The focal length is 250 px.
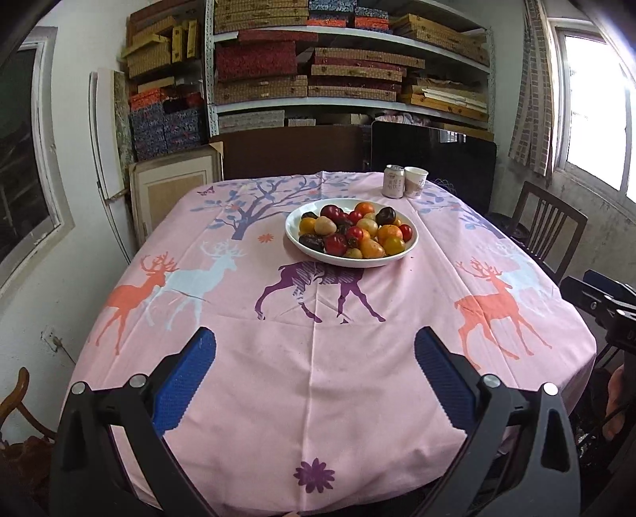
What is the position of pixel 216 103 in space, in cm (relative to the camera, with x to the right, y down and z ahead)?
(-56.4, -90.4, 110.4)

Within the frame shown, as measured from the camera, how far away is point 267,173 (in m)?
1.343

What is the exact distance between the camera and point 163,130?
1.178m

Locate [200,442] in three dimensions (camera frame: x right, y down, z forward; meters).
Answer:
(-0.110, 0.173, 0.169)

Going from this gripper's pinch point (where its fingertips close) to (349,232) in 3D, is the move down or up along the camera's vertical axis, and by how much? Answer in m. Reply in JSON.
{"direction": "up", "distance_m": 0.085}

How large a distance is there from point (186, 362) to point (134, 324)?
0.975ft

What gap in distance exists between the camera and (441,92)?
111.8 cm

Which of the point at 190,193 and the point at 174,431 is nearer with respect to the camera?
the point at 174,431

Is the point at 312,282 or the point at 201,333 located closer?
the point at 201,333

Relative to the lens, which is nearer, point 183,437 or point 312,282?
point 183,437

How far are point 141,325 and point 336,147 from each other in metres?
1.335

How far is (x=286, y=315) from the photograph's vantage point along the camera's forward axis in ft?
1.052

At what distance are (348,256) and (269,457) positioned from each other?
303 mm

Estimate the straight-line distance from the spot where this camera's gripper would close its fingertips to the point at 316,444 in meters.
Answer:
0.138

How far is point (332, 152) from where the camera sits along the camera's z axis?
1.322m

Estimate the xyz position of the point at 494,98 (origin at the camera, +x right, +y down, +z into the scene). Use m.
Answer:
(1.352, -1.227, 1.143)

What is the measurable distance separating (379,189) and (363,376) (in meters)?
0.628

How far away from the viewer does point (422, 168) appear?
4.293 feet

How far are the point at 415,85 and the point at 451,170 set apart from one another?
60.1 cm

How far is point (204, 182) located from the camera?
1.261 meters

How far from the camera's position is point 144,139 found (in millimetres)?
1177

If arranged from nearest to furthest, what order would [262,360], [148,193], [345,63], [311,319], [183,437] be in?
[183,437] < [262,360] < [311,319] < [345,63] < [148,193]

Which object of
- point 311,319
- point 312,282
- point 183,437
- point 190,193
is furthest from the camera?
point 190,193

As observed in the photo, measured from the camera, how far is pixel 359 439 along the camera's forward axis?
0.179 m

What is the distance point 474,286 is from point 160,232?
670mm

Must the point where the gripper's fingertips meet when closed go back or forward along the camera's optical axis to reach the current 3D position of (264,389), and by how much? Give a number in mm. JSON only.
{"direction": "forward", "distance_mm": 97}

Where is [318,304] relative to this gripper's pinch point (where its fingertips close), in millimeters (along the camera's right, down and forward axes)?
(6, 24, 207)
